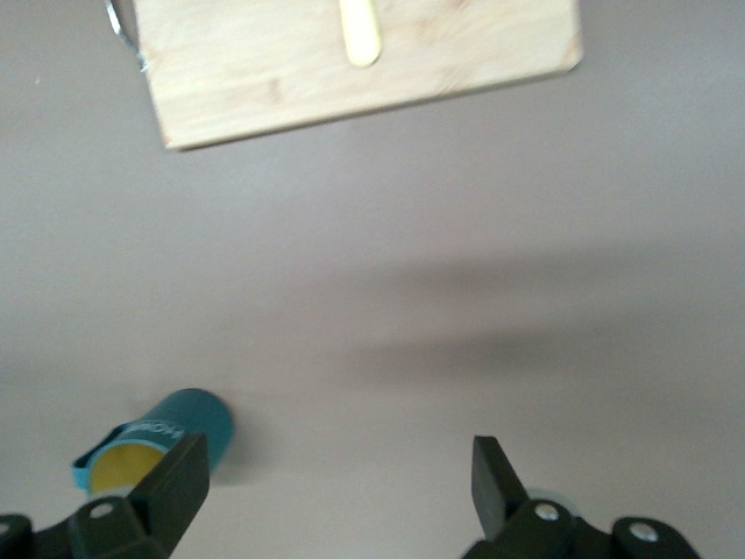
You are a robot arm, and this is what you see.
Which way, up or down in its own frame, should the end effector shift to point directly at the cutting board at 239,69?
Up
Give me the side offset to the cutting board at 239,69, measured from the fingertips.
9.4 cm to the left
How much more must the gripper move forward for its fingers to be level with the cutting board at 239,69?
About 21.4 cm
